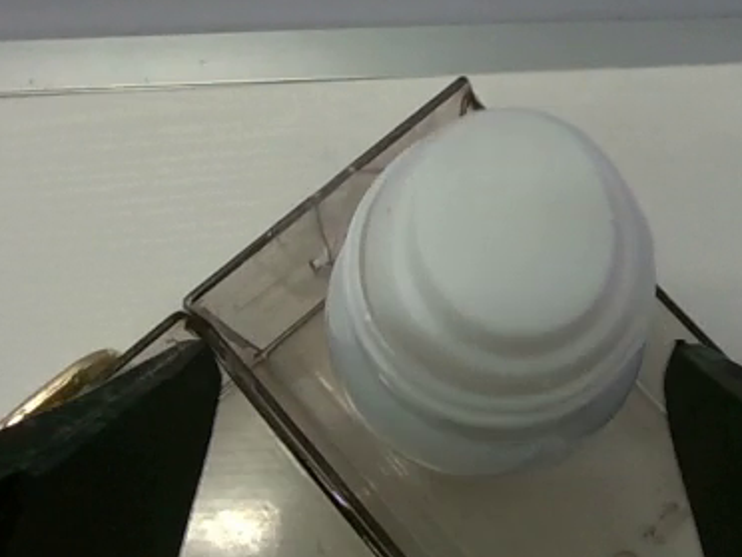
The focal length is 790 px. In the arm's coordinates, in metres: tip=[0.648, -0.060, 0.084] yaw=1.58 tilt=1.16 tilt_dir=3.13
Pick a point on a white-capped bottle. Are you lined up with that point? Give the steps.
White-capped bottle: pixel (493, 272)
Spot straight below the gripper: (436, 358)
Gap right in the image ≈ 0.003 m
Gap up in the image ≈ -0.007 m (as if seen from straight overhead; perspective puts the point's pixel above the landing spot)
Image right, in the arm's axes = (cos(yaw), sin(yaw)) = (cos(1.58), sin(1.58)) = (-0.009, 1.000)
Image up, in the arm's axes = (-sin(yaw), cos(yaw)) = (-1.000, -0.009)
Move = gap right × image right + gap up × image up = 0.003 × (-0.009, 1.000) + (-0.007) × (-1.000, -0.009) = (0.007, 0.003) m
Goal = tip + move = (0.648, -0.060) + (0.007, 0.003) = (0.655, -0.057) m
Length of the move = √(0.007² + 0.003²) = 0.008 m
Lined up (within 0.02 m)? 0.008 < 0.02, so yes
